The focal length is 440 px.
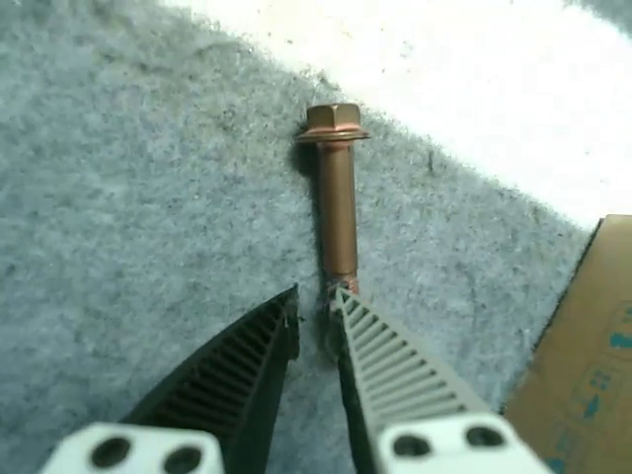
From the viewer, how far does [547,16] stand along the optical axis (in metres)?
0.157

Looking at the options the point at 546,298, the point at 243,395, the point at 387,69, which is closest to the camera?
the point at 243,395

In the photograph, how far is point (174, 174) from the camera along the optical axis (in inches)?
4.53

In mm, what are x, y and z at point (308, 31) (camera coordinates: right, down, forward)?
(-2, -58, 126)

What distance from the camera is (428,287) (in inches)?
5.70

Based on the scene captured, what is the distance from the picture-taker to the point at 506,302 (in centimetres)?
15.7

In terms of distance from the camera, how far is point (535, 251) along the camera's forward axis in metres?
0.160

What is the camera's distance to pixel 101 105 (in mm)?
108

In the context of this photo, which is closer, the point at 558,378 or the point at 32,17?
the point at 32,17

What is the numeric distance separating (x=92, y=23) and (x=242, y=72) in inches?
1.45

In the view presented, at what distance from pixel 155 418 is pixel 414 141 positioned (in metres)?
0.105

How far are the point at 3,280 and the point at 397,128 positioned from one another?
0.112m

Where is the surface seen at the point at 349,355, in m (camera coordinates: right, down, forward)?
(0.007, 0.027, 0.099)

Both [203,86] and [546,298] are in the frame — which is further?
[546,298]

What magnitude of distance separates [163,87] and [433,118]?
81 millimetres

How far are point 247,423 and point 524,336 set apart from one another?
0.116 metres

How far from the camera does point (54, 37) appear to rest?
10.4 centimetres

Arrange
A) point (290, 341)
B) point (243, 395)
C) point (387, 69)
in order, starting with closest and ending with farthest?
point (243, 395), point (290, 341), point (387, 69)

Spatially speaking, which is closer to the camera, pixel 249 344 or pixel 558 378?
pixel 249 344

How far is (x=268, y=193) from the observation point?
124mm

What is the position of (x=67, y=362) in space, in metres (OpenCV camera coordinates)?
(-0.060, 0.031, 0.108)

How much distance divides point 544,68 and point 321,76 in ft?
0.281

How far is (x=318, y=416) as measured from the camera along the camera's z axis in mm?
133
